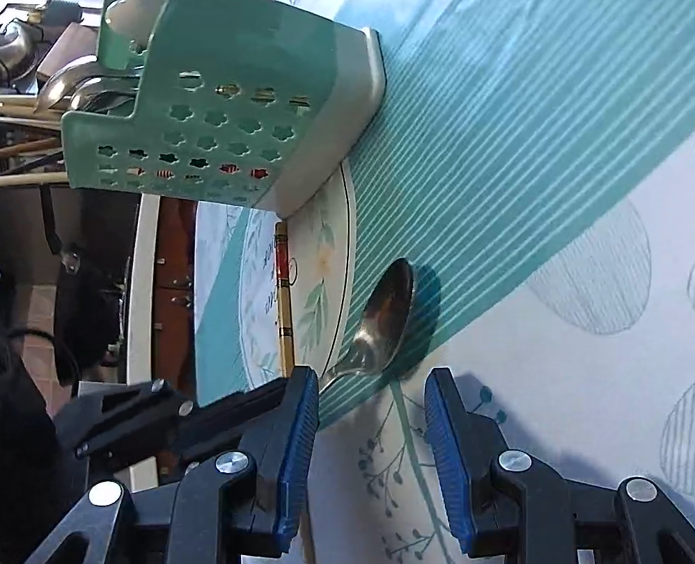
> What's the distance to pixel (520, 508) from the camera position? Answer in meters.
That's 0.067 meters.
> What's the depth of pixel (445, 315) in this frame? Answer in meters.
Depth: 0.143 meters.
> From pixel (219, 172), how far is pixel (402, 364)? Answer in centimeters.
~15.2 centimeters
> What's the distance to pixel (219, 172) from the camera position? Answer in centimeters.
I'd say 23.4 centimeters.
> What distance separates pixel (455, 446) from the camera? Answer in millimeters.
87 millimeters or so.
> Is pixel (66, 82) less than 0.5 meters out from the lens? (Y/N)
Y.
